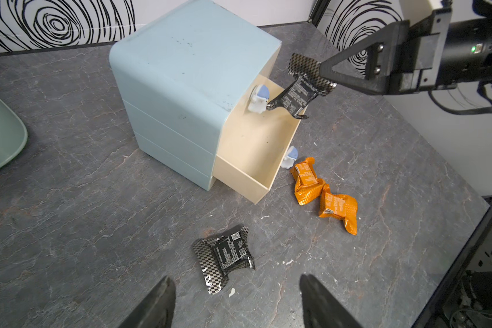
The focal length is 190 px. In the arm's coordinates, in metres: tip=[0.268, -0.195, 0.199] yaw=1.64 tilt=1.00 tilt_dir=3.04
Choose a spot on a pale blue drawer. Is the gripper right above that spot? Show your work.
Pale blue drawer: at (184, 83)
Going straight down, the gripper lands at: (201, 286)
Gap right in the picture ~ -0.044 m
Gap up in the picture ~ 0.158 m
Picture right, in the arm's axes = (cos(yaw), sin(yaw)) = (cos(1.64), sin(1.64)) = (-0.069, 0.998)
Picture up, in the arm's axes = (-sin(yaw), cos(yaw)) = (-0.998, -0.069)
Move = gap right * picture right + gap up * picture up = -0.044 * (-0.069, 0.998) + 0.158 * (-0.998, -0.069) = (-0.155, -0.055) m
Target = tip + move = (0.268, -0.195) + (-0.155, -0.055) = (0.113, -0.250) m
Distance to move = sqrt((-0.155)**2 + (-0.055)**2) = 0.164 m
Lined up (within 0.02 m)? 0.164 >= 0.02, so no
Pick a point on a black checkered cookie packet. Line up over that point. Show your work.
Black checkered cookie packet: at (299, 91)
Going straight down, the gripper lands at: (201, 286)
Gap right in the picture ~ 0.101 m
Gap up in the picture ~ 0.219 m
Picture right, in the arm's axes = (cos(yaw), sin(yaw)) = (cos(1.64), sin(1.64)) = (-0.069, 0.998)
Picture up, in the arm's axes = (-sin(yaw), cos(yaw)) = (-0.998, -0.069)
Move = gap right * picture right + gap up * picture up = 0.101 * (-0.069, 0.998) + 0.219 * (-0.998, -0.069) = (-0.226, 0.086) m
Target = tip + move = (0.268, -0.195) + (-0.226, 0.086) = (0.042, -0.109) m
Distance to move = sqrt((-0.226)**2 + 0.086**2) = 0.242 m
Lined up to begin with (within 0.02 m)? 0.242 >= 0.02, so no
